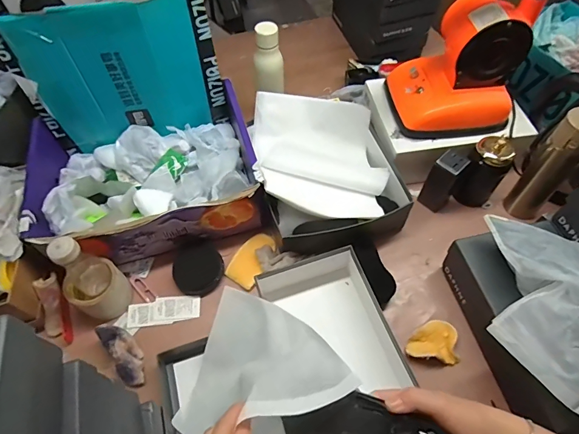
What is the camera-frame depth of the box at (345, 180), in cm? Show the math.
Edge pixels: (256, 176), (398, 177)
True span across the view ~ 29.0 cm
Apparent span = sqrt((398 - 256)**2 + (177 - 176)**2) = 142 px
Focal length ~ 380 px
Depth = focal length * true span / apparent span = 380 * 29.0 / 142 = 77.6 cm
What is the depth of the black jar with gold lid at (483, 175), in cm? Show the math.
Edge pixels: (507, 137), (458, 202)
True span across the view ~ 16.1 cm
Apparent span = sqrt((507 - 458)**2 + (202 - 137)**2) = 81 px
Depth = focal length * true span / apparent span = 380 * 16.1 / 81 = 75.5 cm
